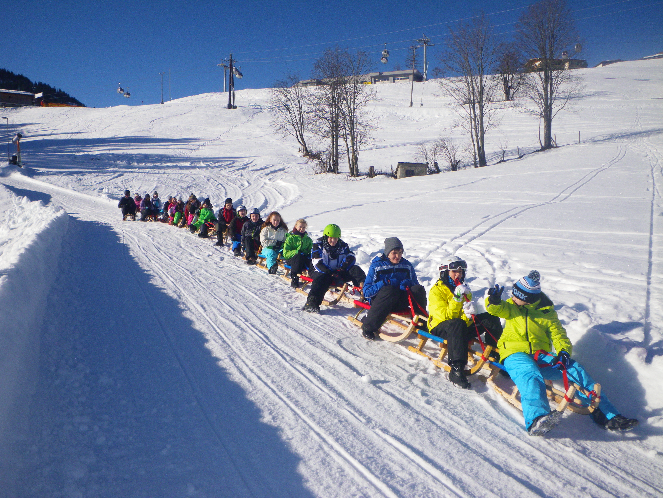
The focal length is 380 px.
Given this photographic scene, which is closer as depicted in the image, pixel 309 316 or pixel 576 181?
pixel 309 316

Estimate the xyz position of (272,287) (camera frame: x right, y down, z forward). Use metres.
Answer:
(-0.98, 0.64, 6.39)

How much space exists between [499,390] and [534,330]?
0.61m

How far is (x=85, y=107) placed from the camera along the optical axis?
58.8 metres

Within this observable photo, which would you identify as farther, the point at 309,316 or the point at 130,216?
the point at 130,216

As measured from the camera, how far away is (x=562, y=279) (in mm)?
5547

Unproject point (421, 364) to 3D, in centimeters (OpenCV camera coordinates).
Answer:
(92, 118, 393)

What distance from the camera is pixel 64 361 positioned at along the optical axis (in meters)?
3.55

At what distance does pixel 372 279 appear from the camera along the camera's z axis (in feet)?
15.6

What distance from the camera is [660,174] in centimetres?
1388

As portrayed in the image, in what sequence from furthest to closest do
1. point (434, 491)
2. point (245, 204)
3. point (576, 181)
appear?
point (245, 204)
point (576, 181)
point (434, 491)

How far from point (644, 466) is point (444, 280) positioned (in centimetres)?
209

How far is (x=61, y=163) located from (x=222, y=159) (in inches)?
440

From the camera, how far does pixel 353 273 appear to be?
18.6ft

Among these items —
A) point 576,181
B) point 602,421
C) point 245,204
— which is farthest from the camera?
point 245,204

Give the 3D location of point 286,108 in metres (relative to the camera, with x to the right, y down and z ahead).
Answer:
(-3.82, -12.04, 33.00)

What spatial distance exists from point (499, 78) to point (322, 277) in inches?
1009

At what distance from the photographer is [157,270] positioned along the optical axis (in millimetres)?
7062

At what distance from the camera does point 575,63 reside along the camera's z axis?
62.8 metres

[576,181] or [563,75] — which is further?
[563,75]

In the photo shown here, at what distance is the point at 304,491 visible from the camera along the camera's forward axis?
91.2 inches

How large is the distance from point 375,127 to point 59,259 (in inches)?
1258

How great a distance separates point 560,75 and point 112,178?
30929 mm
